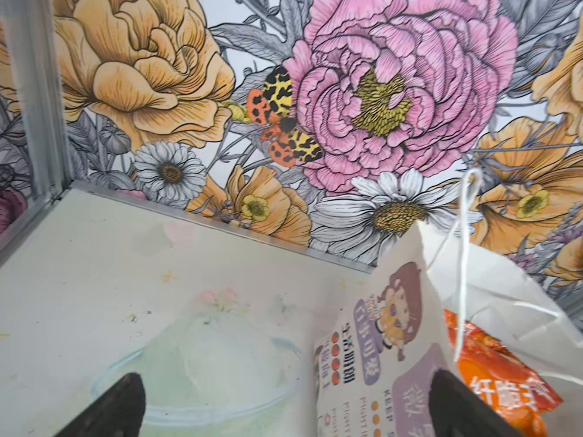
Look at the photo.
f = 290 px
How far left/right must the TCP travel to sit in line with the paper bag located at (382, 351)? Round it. Right: 10 cm
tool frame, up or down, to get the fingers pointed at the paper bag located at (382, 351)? Down
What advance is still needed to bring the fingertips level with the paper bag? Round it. 15 cm
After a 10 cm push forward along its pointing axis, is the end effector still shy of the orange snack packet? No
